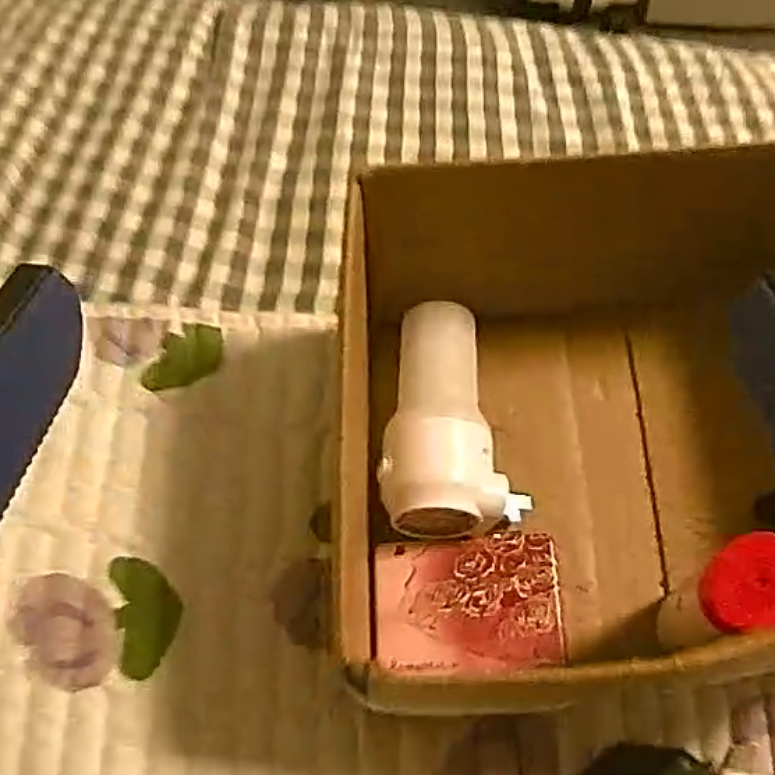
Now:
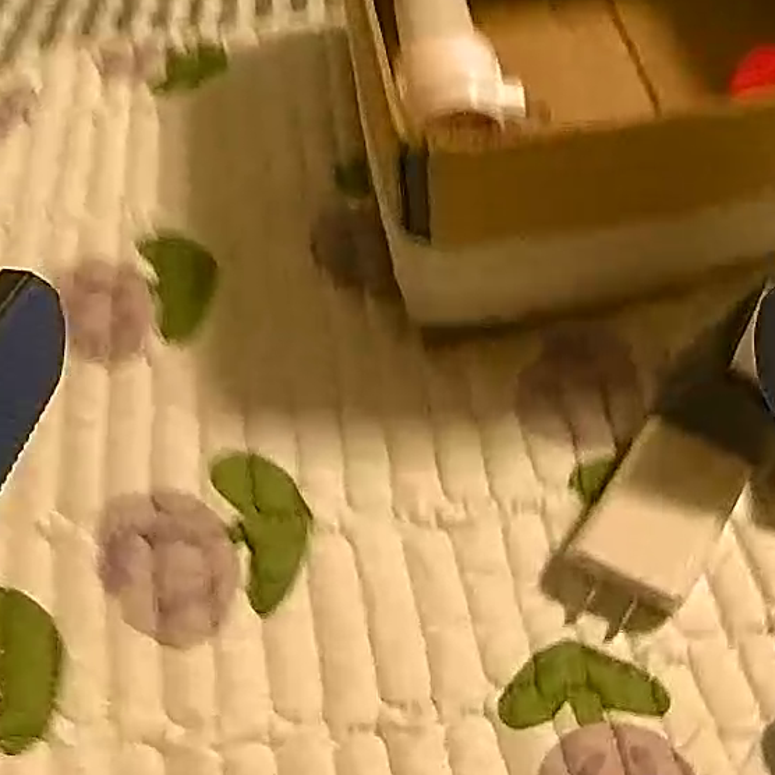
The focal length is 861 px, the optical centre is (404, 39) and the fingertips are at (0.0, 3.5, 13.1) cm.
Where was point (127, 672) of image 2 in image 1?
out of view
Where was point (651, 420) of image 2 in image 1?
out of view
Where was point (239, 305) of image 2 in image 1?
[196, 651]
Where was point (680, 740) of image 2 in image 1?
out of view
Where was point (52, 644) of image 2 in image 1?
out of view
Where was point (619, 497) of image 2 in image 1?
out of view
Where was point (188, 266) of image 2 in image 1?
[155, 601]
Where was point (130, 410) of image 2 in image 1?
[85, 738]
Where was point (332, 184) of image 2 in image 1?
[306, 528]
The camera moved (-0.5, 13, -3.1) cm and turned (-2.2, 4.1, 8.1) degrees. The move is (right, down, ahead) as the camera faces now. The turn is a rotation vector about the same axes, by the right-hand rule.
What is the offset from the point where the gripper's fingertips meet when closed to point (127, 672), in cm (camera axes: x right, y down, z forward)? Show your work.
Match in image 1: out of view, so can't triangulate
Depth by eye ≈ 17.4 cm
Right of the camera ≈ -7.4 cm
Down from the camera ≈ 16.8 cm
Offset = (right, down, depth) - fingertips = (-7.4, 16.8, 17.4) - (0.0, 3.5, 13.1) = (-7.4, 13.3, 4.3) cm
Between the fingers? no
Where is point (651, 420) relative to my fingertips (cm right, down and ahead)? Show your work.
Match in image 1: out of view, so can't triangulate
Depth by eye ≈ 24.4 cm
Right of the camera ≈ 7.8 cm
Down from the camera ≈ 12.0 cm
Offset = (right, down, depth) - fingertips = (7.8, 12.0, 24.4) - (0.0, 3.5, 13.1) = (7.8, 8.5, 11.3) cm
Between the fingers? no
